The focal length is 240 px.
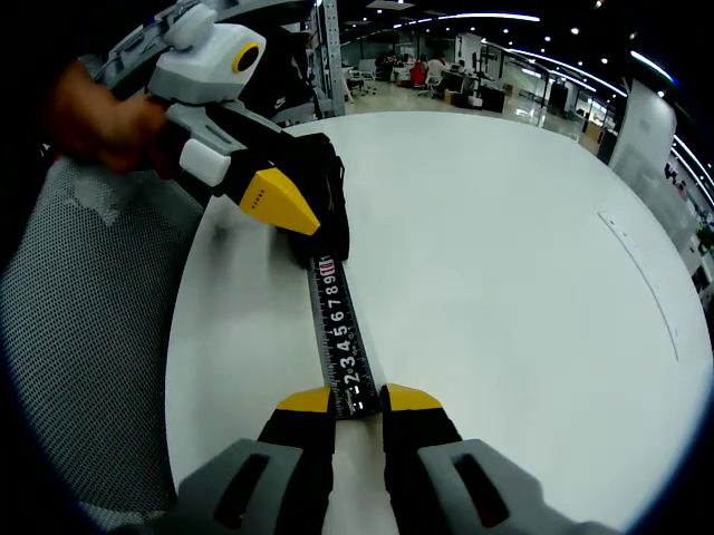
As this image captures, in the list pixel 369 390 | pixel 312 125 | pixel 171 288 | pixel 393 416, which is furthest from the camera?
pixel 312 125

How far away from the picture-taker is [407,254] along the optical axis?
0.19 m

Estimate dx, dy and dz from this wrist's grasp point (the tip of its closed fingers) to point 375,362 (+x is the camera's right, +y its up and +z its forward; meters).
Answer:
(0.005, 0.009, 0.011)

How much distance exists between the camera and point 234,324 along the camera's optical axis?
155 millimetres

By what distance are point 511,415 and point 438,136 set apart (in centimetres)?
41.9

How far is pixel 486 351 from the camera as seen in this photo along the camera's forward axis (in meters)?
0.13

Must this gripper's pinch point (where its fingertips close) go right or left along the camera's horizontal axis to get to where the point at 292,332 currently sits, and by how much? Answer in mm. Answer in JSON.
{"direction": "left", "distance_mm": 50}

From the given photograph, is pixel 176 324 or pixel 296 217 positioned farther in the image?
pixel 176 324

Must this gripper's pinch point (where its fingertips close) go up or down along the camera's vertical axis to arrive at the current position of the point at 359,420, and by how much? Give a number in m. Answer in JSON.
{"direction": "down", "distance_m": 0.019}

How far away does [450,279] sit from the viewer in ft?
0.56

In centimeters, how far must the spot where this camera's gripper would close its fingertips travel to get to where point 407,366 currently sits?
2.7

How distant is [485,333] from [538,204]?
21.4 centimetres

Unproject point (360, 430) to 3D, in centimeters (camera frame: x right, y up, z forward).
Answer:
(0.0, -8.7, 11.1)

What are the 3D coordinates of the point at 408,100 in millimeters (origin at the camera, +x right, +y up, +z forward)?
(802, 2925, 3097)

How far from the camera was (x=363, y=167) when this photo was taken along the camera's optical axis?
278 mm

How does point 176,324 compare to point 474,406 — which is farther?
point 176,324

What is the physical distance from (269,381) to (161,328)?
14.0 cm

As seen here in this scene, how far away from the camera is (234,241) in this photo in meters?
0.21

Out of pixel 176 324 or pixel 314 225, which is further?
pixel 176 324

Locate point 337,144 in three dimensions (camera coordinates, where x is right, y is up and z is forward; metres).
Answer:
(-0.038, 0.210, 0.336)

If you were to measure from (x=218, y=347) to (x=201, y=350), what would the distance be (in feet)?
0.06

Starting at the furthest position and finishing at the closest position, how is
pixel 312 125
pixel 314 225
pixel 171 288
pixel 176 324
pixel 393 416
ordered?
pixel 312 125
pixel 171 288
pixel 176 324
pixel 314 225
pixel 393 416

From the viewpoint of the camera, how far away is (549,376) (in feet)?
0.38

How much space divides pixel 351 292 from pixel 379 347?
0.04m

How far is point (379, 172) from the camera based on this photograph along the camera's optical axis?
10.58 inches

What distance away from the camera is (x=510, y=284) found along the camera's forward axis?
164 millimetres

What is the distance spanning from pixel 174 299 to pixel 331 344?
192 millimetres
